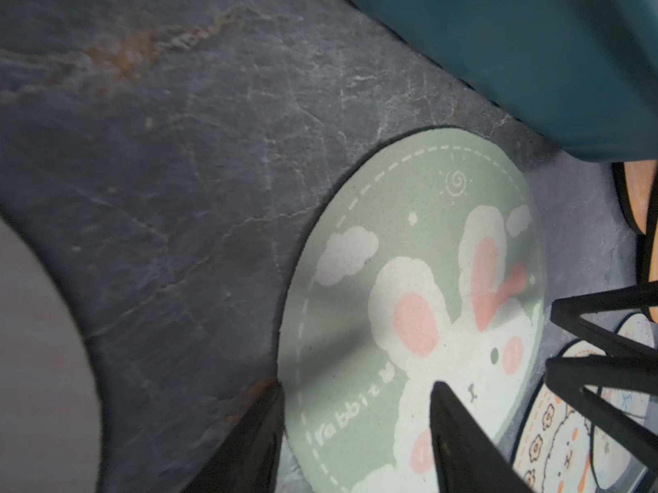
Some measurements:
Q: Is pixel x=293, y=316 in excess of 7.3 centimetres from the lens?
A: Yes
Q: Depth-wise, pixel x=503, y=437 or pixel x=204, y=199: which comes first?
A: Pixel x=204, y=199
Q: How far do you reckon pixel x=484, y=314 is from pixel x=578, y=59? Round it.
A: 11 centimetres
